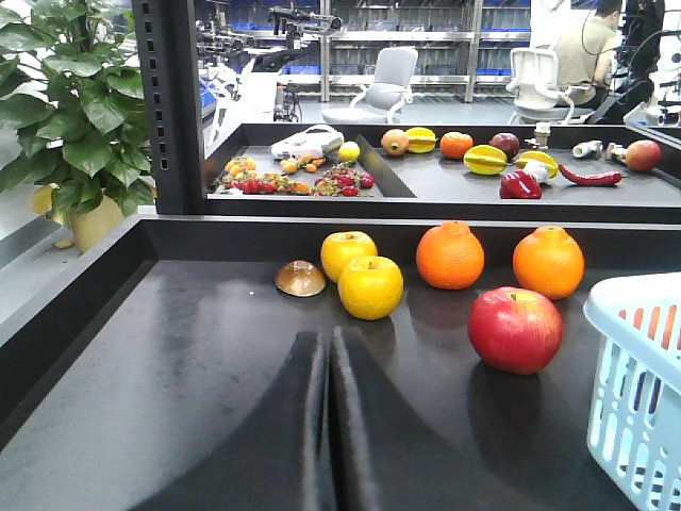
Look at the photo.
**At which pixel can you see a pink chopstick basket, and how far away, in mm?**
no pink chopstick basket in view

**In this picture, how far from the camera is point x=155, y=415, in mm?**
498 millimetres

**What depth does the camera see point x=345, y=398 at, in mm?**
88 millimetres

**Between point x=127, y=329 and the basket at x=628, y=325, what's the distance, in mm?**
526 millimetres

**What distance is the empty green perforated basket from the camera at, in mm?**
not in view

